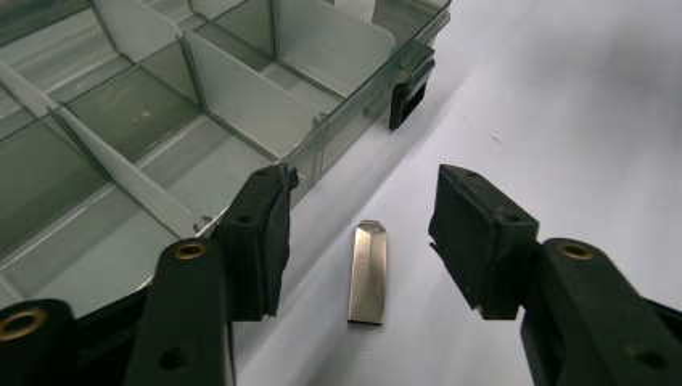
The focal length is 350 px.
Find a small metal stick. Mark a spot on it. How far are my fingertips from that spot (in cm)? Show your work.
Where the fingertips would meet: pixel (372, 199), depth: about 11.2 cm
Small metal stick: pixel (370, 274), depth: about 12.4 cm
Forward = object depth - fingertip depth = 12.4 - 11.2 = 1.2 cm
Right of the fingertips: about 0.1 cm
Down from the fingertips: about 2.7 cm
Total distance = sqrt(forward^2 + right^2 + down^2) = sqrt(1.2^2 + 0.1^2 + 2.7^2) = 3.0 cm
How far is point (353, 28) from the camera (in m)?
0.142
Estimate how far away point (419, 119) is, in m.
0.172
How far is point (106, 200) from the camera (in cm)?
13.4
